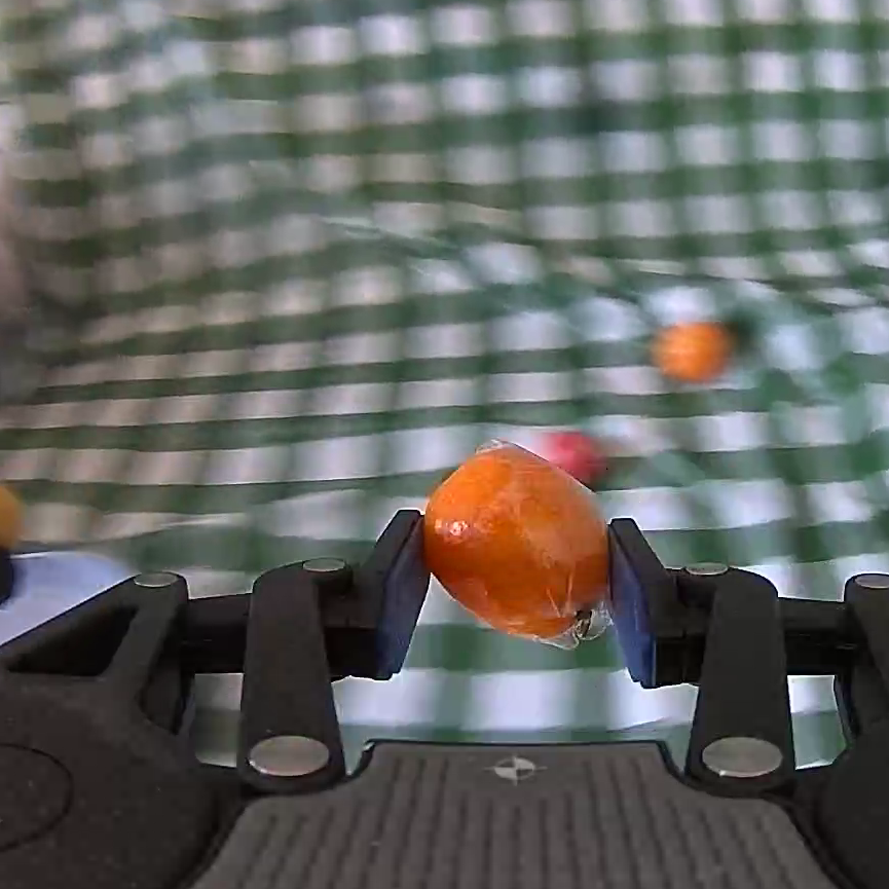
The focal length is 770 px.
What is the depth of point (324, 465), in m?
0.436
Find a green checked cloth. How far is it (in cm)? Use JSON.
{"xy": [407, 98], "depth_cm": 57.4}
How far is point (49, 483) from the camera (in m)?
0.429
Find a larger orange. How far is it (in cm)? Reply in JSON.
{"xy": [510, 533], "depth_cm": 11.9}
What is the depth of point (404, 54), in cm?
56.3
